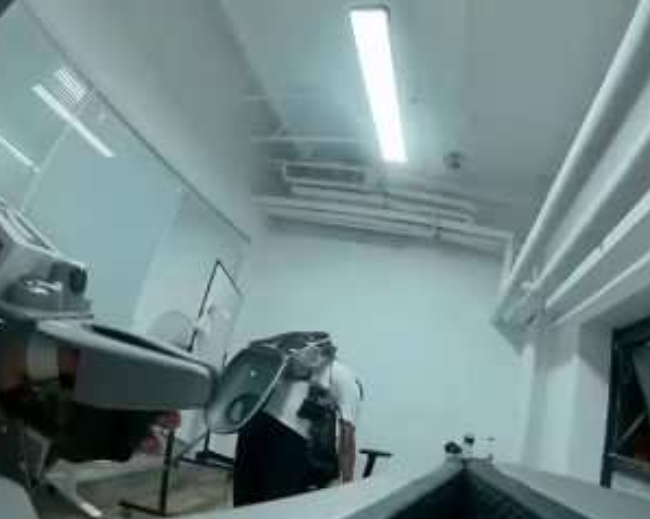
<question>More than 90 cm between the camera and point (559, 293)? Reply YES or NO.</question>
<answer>YES</answer>
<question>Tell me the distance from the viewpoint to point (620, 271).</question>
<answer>around 125 cm</answer>
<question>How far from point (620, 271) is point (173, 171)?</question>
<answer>around 326 cm</answer>
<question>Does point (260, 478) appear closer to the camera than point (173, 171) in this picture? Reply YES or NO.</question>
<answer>YES</answer>
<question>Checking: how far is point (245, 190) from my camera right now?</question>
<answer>around 360 cm</answer>
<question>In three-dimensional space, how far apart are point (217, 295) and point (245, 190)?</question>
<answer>around 149 cm</answer>
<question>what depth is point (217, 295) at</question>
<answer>around 244 cm</answer>
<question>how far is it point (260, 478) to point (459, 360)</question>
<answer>around 197 cm</answer>
